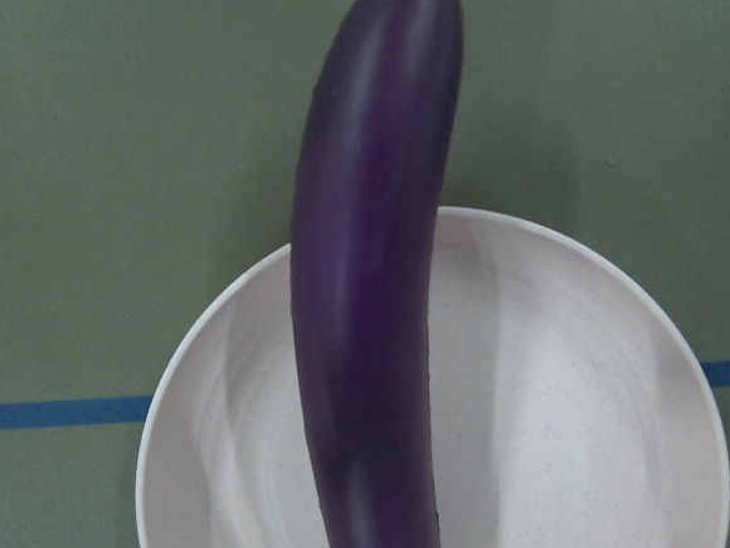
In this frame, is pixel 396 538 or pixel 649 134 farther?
pixel 649 134

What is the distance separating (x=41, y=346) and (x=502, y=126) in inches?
7.64

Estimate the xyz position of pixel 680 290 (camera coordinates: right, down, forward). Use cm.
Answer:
(11.8, 0.6, 21.7)

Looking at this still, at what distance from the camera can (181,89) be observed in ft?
0.708

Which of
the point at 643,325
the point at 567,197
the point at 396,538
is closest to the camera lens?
the point at 396,538

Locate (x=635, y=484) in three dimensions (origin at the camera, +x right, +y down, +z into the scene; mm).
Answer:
(101, 78, 214)

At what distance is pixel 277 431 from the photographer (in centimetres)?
21.8

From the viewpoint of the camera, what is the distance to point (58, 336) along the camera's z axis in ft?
0.730

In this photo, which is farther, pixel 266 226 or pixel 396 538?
pixel 266 226

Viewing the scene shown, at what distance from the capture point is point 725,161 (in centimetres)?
21.4

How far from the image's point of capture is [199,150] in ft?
0.712

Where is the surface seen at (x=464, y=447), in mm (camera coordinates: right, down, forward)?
(38, 65, 217)

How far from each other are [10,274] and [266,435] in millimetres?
116

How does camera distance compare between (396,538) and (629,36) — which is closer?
(396,538)

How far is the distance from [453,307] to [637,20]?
124mm

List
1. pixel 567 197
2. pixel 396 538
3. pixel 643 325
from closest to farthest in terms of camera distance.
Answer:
pixel 396 538, pixel 643 325, pixel 567 197

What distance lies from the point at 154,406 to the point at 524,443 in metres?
0.134

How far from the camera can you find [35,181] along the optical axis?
21.9cm

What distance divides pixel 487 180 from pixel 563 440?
0.101m

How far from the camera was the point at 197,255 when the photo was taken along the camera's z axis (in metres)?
0.220

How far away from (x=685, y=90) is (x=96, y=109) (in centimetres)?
21.7

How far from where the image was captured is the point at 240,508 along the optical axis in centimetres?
21.9

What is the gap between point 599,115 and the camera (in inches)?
8.41
